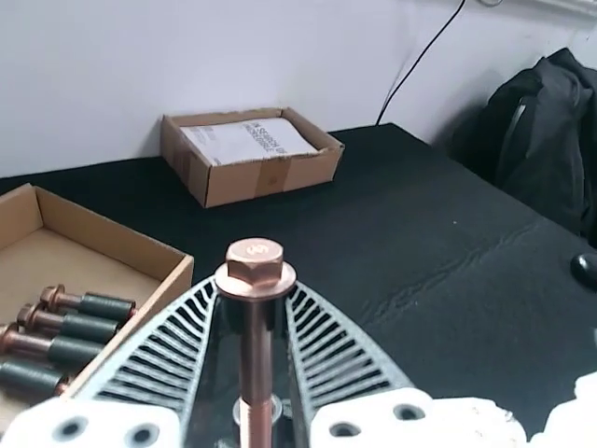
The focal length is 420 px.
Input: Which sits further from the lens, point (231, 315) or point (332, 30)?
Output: Point (332, 30).
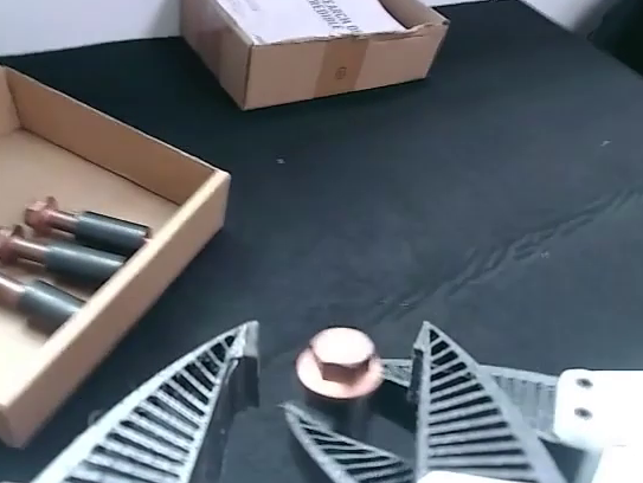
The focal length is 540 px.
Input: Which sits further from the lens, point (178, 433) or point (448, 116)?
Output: Point (448, 116).
